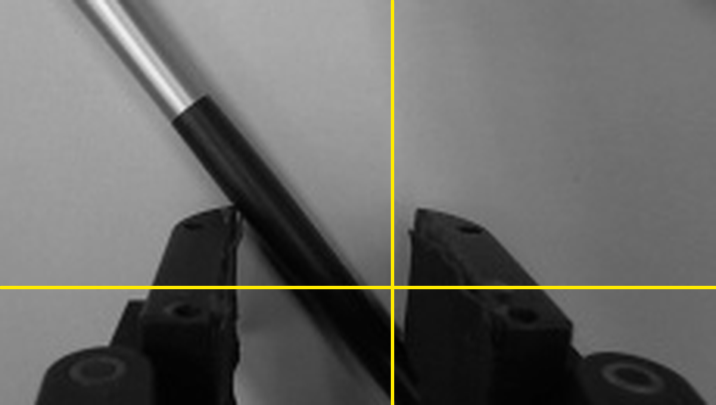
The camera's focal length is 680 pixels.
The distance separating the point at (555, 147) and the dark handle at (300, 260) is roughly 0.045 metres.
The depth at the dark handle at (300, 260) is 0.109 metres.
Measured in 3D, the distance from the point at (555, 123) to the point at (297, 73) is 0.042 metres.
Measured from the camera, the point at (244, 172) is 0.107 metres away.
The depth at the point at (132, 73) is 0.104 metres.
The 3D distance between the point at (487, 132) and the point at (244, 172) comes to 0.040 metres.
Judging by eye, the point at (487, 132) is 0.114 metres from the camera.
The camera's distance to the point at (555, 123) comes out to 0.115 metres.
